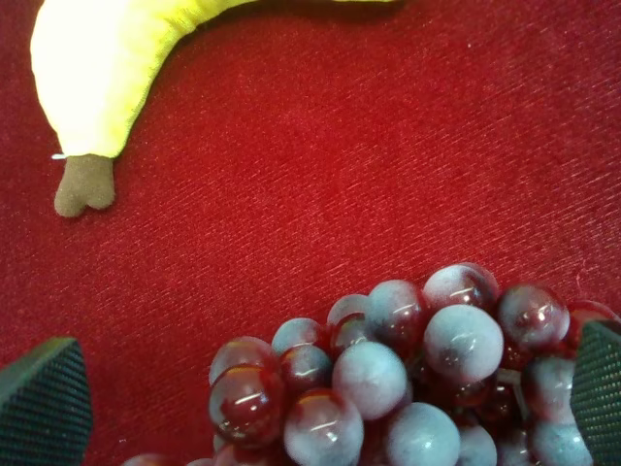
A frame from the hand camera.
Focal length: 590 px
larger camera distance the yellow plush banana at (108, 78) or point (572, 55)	The yellow plush banana at (108, 78)
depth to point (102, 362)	0.238 m
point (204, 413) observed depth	0.217 m
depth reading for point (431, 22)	0.214 m
